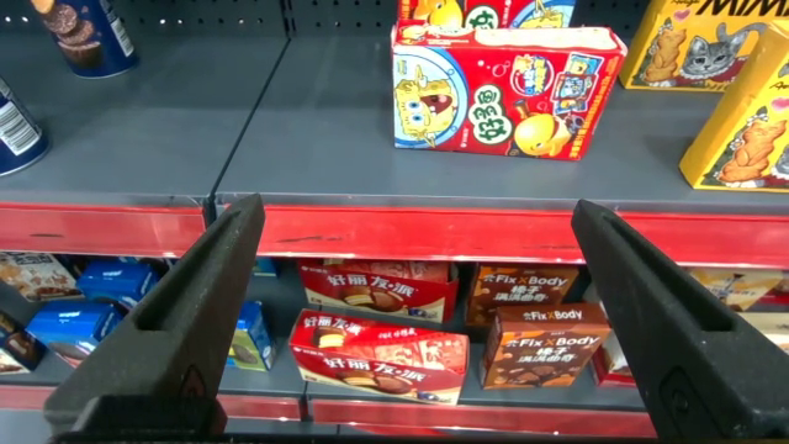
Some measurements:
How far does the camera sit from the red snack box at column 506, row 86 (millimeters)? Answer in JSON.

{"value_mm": 302}

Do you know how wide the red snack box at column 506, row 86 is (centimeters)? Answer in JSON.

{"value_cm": 9.7}

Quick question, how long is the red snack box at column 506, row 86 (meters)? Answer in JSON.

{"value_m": 0.160}

